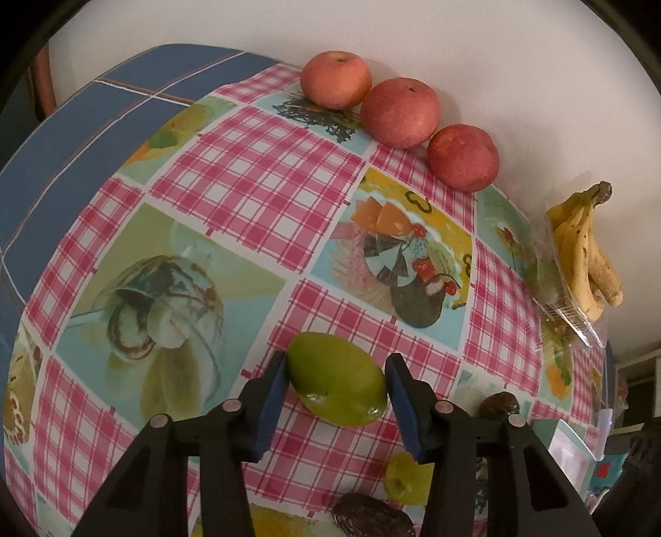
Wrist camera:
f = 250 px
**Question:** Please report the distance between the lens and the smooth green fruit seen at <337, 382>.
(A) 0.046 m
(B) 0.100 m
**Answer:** (B) 0.100 m

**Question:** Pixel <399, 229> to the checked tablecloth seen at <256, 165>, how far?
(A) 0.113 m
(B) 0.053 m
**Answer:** (A) 0.113 m

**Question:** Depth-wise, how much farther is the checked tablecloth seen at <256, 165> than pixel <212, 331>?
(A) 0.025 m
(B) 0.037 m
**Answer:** (B) 0.037 m

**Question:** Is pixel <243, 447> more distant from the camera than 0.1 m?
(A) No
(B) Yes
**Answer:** (A) No

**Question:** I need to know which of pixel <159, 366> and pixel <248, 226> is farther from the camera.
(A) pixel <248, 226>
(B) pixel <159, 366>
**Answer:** (A) pixel <248, 226>

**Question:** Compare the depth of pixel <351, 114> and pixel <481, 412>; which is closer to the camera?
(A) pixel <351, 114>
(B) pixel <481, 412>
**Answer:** (B) pixel <481, 412>

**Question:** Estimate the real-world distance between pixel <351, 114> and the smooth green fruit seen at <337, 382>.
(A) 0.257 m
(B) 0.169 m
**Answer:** (A) 0.257 m

